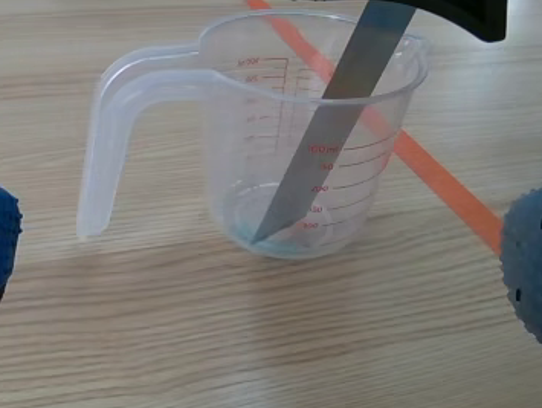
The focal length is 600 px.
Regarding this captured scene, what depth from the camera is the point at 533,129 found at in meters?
0.414

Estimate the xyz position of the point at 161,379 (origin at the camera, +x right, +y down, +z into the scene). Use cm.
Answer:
(-4.0, 6.3, 21.2)

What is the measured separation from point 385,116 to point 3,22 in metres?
0.370

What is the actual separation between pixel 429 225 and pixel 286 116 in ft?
0.425

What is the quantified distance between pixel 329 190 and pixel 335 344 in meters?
0.060

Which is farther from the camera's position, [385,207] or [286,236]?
[385,207]

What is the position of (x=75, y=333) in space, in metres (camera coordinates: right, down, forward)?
(-0.075, 0.050, 0.222)

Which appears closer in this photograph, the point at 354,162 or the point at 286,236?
the point at 354,162

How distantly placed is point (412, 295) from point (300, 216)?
2.51 inches

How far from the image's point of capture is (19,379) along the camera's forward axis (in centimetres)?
20.2

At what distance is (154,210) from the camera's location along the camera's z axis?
0.292m

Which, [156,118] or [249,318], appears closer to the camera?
[249,318]

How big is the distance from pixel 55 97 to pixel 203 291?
0.196 meters

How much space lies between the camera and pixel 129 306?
0.781ft

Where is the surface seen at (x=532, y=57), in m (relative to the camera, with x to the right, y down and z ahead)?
(0.214, -0.121, 0.524)

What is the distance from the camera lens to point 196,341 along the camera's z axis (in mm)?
228

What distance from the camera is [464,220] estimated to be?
31.7cm

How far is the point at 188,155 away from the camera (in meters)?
0.337

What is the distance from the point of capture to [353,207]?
255mm

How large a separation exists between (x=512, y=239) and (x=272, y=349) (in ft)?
0.442

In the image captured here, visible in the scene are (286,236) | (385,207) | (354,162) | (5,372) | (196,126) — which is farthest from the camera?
(196,126)

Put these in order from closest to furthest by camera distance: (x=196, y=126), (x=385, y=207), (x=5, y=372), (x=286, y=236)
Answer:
(x=5, y=372) < (x=286, y=236) < (x=385, y=207) < (x=196, y=126)

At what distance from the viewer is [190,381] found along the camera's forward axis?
0.698 feet
